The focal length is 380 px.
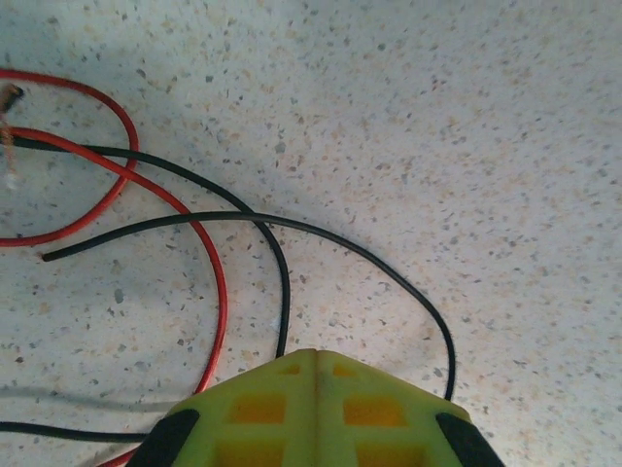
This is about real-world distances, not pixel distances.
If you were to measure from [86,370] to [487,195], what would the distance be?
0.180 meters

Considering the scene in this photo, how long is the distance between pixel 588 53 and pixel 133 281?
0.228 meters

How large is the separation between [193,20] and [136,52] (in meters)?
0.026

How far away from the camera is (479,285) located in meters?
0.168

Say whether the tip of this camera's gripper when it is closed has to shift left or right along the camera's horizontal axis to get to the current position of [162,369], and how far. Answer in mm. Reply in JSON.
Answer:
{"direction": "left", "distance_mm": 59}

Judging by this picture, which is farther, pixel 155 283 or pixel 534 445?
pixel 534 445

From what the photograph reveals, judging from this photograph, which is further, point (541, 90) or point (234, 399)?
point (541, 90)

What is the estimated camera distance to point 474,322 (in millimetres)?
167

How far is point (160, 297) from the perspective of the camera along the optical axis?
146 millimetres

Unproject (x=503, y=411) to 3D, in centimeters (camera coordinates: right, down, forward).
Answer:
(8.7, 8.0, 16.9)

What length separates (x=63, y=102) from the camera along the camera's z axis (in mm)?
141

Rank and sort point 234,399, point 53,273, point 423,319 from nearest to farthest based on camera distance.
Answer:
point 234,399 → point 53,273 → point 423,319

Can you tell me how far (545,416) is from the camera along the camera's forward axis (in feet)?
0.565

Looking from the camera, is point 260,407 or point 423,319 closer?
point 260,407

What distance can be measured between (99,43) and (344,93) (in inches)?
3.82

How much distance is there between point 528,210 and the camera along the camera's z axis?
172 mm

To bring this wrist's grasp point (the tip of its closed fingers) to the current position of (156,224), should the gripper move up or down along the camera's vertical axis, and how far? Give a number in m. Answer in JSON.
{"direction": "up", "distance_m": 0.038}

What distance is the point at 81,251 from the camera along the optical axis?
0.463 feet

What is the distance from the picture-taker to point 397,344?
16.1cm

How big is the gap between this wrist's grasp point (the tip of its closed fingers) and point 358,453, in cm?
3.6

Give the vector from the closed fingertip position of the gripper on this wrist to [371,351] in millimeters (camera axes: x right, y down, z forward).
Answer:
(24, 16, 66)

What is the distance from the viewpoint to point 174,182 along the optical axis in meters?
0.147

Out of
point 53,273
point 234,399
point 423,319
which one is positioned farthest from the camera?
point 423,319

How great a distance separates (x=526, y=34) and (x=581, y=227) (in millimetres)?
93

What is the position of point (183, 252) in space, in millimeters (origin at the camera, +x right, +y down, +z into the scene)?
(-50, 8, 148)

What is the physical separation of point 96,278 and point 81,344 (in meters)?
0.025

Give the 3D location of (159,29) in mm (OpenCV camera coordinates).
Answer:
(-59, -79, 147)
